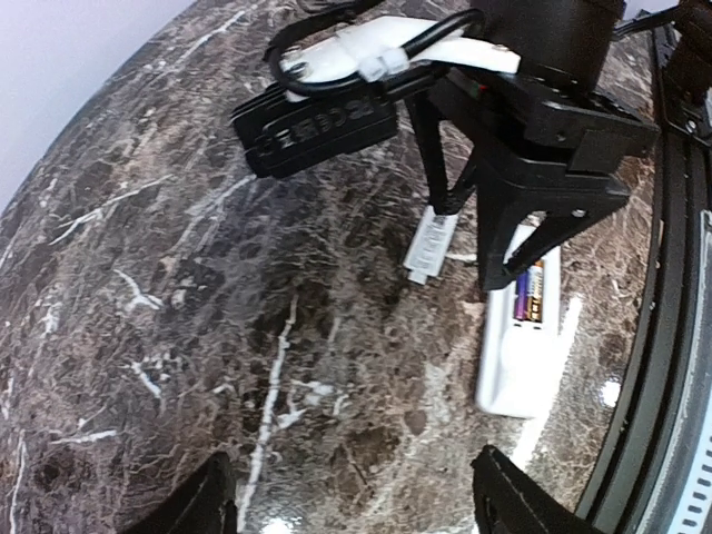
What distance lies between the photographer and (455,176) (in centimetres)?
29.5

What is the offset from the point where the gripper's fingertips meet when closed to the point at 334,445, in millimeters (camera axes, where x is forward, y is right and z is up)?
(135, -10, -59)

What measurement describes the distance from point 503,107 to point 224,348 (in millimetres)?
236

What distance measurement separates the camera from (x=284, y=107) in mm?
107

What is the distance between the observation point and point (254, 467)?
227 mm

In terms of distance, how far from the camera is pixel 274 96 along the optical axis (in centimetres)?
10.9

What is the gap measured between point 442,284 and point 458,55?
180 millimetres

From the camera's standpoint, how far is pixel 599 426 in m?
0.204

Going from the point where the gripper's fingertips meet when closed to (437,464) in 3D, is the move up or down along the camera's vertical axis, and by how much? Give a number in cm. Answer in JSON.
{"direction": "down", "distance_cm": 6.9}

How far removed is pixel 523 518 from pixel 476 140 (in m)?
0.110

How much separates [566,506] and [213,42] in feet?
2.023

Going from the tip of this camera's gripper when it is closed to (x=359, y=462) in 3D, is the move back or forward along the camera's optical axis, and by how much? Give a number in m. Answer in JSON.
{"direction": "forward", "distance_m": 0.129}

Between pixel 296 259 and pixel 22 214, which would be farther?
pixel 22 214

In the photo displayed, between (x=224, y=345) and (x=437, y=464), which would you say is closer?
(x=437, y=464)

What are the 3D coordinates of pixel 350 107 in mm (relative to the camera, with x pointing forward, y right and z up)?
(109, 1, 49)

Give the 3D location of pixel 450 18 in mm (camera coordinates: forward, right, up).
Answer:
(97, 32, 77)

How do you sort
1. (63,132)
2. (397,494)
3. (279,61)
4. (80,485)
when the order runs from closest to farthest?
(279,61) → (397,494) → (80,485) → (63,132)

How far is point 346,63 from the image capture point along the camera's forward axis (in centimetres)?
10.0

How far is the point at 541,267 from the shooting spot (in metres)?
0.235

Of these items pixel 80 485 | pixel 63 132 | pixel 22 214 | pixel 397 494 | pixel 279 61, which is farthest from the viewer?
pixel 63 132

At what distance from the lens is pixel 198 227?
1.014ft

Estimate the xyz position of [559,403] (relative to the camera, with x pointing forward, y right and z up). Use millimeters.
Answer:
(216, 141, -89)

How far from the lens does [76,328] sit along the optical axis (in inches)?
11.33

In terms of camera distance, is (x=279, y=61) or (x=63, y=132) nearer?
(x=279, y=61)

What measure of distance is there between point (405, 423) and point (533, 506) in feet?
0.559

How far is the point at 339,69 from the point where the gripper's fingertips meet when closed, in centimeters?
11.2

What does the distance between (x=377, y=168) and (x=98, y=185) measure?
0.305m
